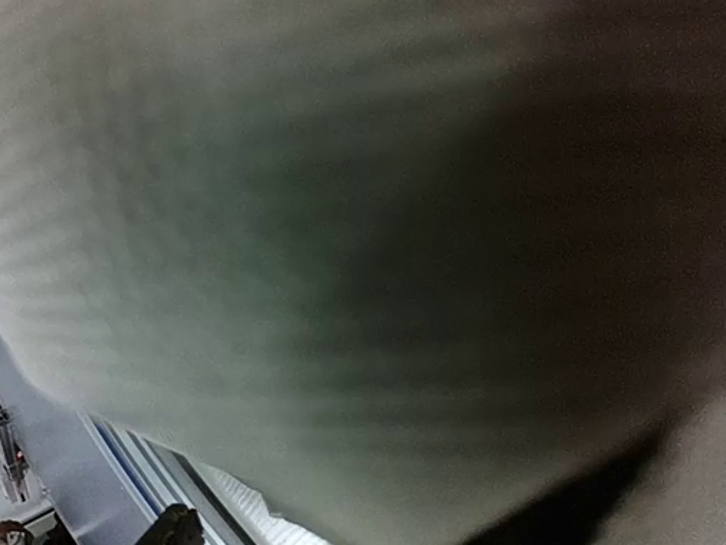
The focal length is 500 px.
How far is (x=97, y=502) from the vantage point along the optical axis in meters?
0.399

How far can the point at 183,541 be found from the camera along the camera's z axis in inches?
3.31

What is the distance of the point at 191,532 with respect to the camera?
9.0 cm

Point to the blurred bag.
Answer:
(347, 217)

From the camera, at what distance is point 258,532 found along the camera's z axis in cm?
24.4

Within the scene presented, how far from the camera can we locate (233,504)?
0.822 feet

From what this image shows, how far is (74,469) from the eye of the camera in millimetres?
418

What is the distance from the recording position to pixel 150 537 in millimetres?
77

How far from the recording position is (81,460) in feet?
1.267
